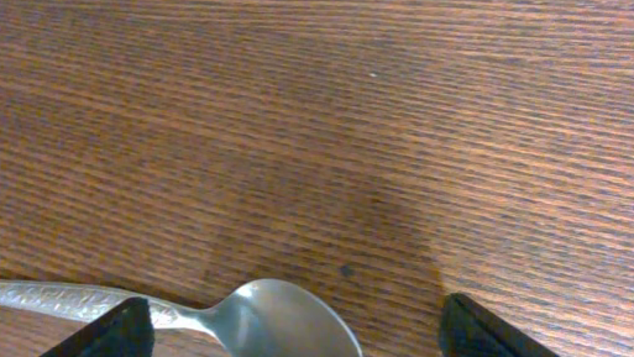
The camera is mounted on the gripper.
The camera is separated from the patterned spoon at (x=279, y=335) by 10.3 cm.
Measured from the camera, point (x=585, y=256) is 9.4 cm away.
From where the picture was taken, point (x=54, y=162) is about 11.8 cm away.
Relative to the camera, point (x=171, y=157) sits at a depth of 11.2 cm.
The vector from point (x=171, y=157) to the patterned spoon at (x=279, y=335) has a length of 5.7 cm.
Measured from the camera, the closer of point (x=126, y=32) and point (x=592, y=101) is point (x=592, y=101).
From the viewpoint of this photo, point (x=145, y=266) is 11.1 cm away.
